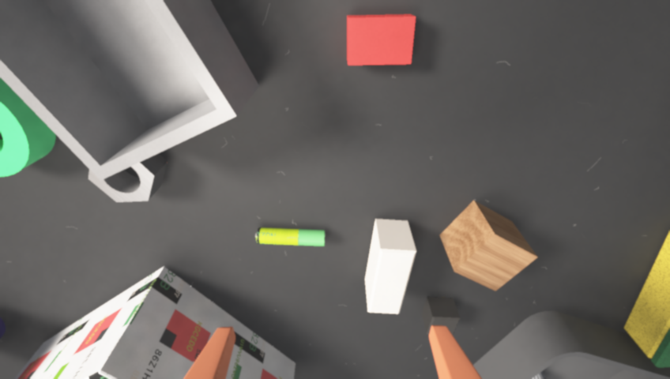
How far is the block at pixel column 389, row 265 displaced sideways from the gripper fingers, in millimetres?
It's 33 millimetres right.

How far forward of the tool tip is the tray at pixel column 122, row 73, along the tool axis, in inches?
Still 3.9 inches.

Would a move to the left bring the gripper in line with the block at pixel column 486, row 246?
No.

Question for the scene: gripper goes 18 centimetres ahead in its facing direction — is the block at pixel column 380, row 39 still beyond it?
No.

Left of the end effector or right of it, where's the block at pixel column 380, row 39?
Right, as far as I can tell.

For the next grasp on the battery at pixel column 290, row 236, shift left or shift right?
I'm going with left.

